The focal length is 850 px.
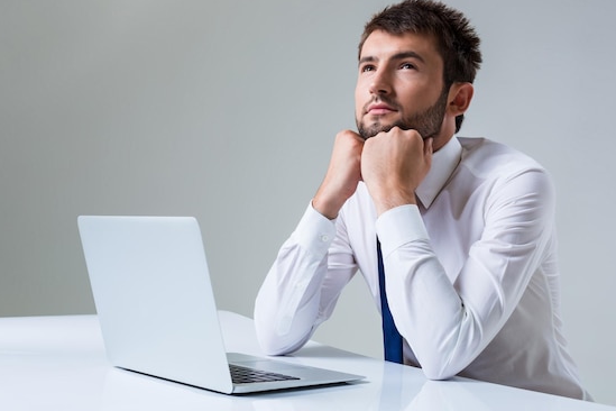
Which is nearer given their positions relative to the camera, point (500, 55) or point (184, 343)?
point (184, 343)

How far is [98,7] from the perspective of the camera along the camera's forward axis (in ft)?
13.7

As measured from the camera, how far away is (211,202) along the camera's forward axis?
4218 millimetres

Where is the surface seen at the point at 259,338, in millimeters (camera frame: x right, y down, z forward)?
(-96, 264, 1685)

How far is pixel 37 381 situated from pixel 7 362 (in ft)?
0.66

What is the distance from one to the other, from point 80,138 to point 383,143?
271cm

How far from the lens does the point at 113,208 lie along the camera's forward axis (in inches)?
164

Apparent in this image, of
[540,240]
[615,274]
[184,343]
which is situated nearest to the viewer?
[184,343]

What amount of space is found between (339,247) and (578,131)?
86.6 inches

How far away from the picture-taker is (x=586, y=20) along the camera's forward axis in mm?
3815

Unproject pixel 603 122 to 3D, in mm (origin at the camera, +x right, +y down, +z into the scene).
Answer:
(1326, -370, 3783)

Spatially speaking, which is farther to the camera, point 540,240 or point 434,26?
point 434,26

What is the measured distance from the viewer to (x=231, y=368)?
4.41ft

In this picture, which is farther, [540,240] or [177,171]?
[177,171]

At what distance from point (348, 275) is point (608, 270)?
218cm

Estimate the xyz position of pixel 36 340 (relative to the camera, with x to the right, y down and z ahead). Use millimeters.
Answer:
(-545, 271, 1711)

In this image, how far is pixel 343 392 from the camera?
1.19m

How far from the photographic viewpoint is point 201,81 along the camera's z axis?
13.8ft

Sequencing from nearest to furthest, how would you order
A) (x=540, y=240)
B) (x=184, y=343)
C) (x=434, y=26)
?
(x=184, y=343)
(x=540, y=240)
(x=434, y=26)

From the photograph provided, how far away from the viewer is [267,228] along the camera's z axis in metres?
4.23

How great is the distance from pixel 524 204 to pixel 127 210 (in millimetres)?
2860

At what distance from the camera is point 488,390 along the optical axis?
4.14 ft

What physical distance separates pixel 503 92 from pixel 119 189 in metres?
1.91
